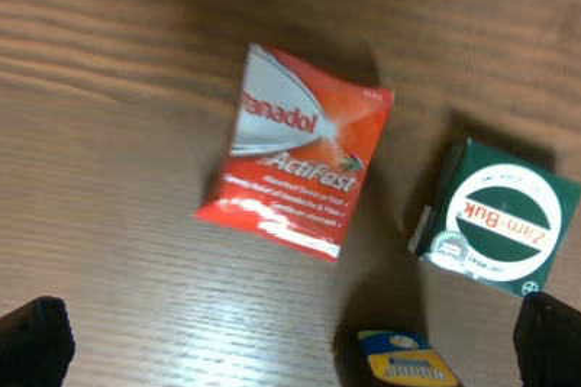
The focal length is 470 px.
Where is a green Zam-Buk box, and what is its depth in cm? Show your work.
Pixel: (496, 219)
Opposite edges: (435, 195), (560, 245)
Apparent size = sqrt((560 - 435)^2 + (245 - 195)^2) = 135 px
True size ≈ 6.4 cm
Distance = focal length * true size / apparent size = 470 * 6.4 / 135 = 22.3 cm
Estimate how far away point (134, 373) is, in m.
0.247
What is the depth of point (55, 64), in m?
0.245
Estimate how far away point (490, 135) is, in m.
0.252
